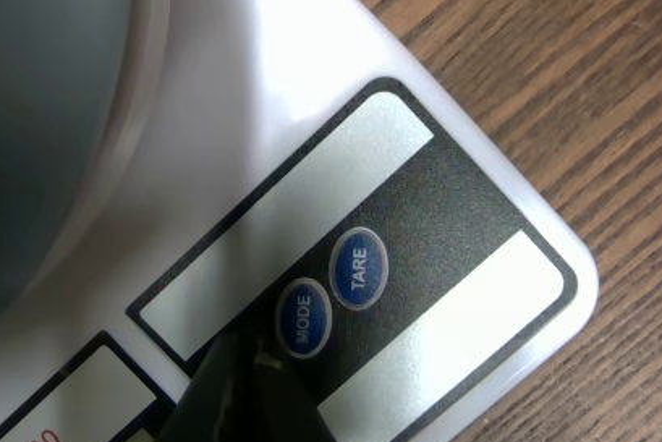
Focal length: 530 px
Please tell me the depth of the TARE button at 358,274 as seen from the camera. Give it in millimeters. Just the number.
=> 100
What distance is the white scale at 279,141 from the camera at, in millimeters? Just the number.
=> 99
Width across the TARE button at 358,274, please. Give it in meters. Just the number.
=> 0.011
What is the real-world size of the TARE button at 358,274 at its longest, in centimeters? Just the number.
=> 1.6
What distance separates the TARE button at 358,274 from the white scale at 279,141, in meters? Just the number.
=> 0.029
